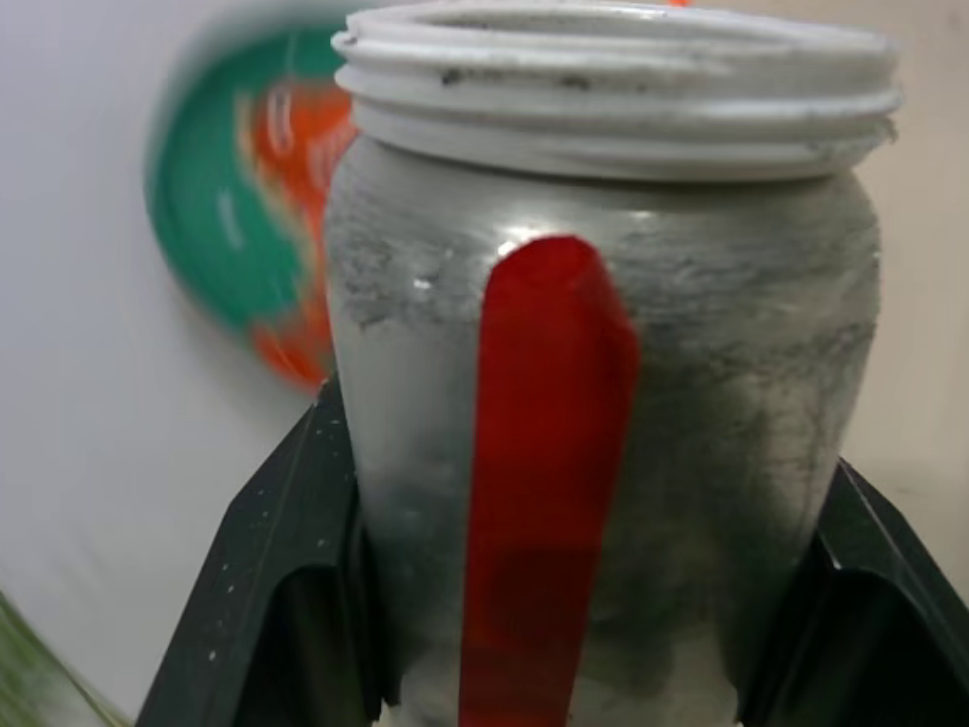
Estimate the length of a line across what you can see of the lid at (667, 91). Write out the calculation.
Real size: about 5.0 cm
Endpoints: (338, 78), (898, 101)
Size in the image = sqrt((898 - 338)^2 + (101 - 78)^2) = 560 px
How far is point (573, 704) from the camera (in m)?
0.063
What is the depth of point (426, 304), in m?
0.055
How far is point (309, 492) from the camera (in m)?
0.064
